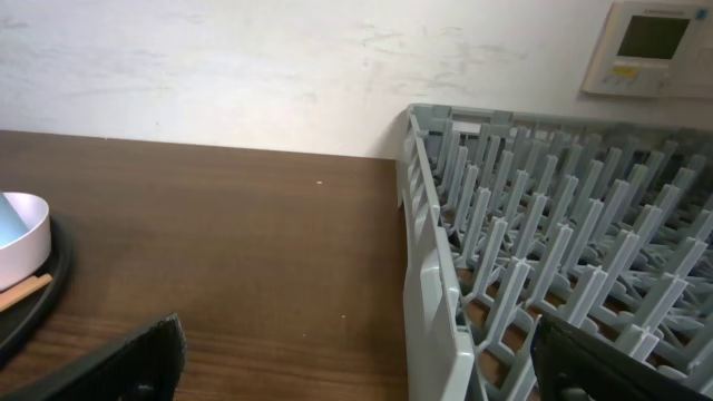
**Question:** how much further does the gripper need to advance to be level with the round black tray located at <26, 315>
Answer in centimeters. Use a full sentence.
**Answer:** The approach-axis offset between the TCP and the round black tray located at <26, 315> is 15.2 cm.

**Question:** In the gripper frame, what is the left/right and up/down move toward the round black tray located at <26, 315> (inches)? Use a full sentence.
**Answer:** To center the round black tray located at <26, 315> on the tool axis, the gripper moves 10.5 in to the left and 5.4 in down.

